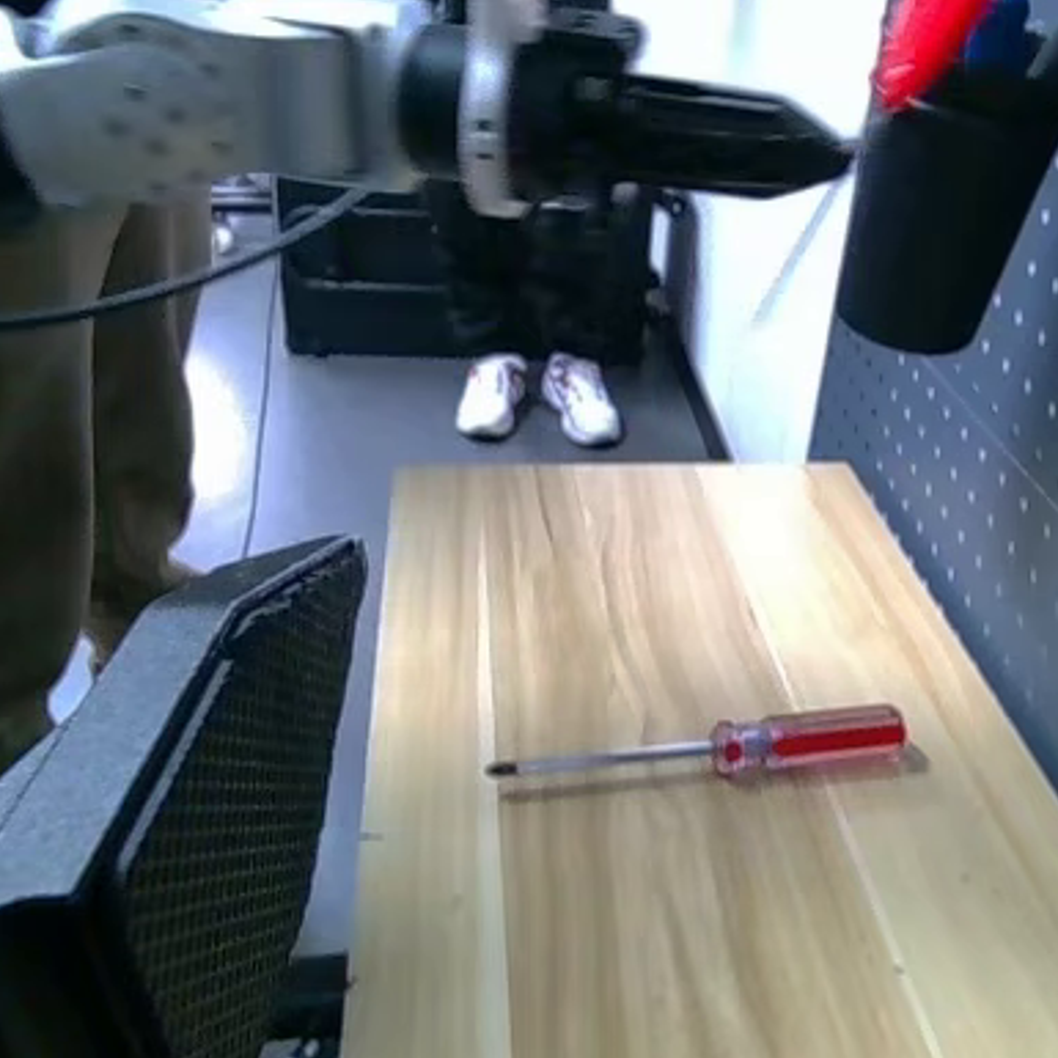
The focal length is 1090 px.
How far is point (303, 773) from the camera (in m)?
0.09
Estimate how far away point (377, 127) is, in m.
0.34
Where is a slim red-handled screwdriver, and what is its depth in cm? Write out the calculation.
Pixel: (831, 732)
Edge pixels: (496, 777), (903, 728)
Span in the image = sqrt((903 - 496)**2 + (777 - 728)**2) = 410 px
Actual span ~ 17.1 cm
Depth = focal length * actual span / span in the image = 1090 * 17.1 / 410 = 45.5 cm
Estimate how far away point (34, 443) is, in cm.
79.6
